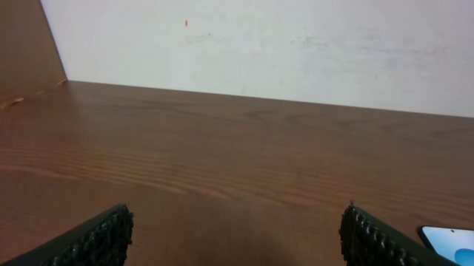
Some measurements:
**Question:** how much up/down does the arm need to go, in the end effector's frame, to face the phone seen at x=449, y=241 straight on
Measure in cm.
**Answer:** Down by 15.6 cm

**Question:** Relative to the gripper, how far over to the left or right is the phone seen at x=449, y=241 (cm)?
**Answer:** Right by 23.9 cm

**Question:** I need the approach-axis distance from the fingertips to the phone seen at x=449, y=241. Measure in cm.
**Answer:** 11.8 cm

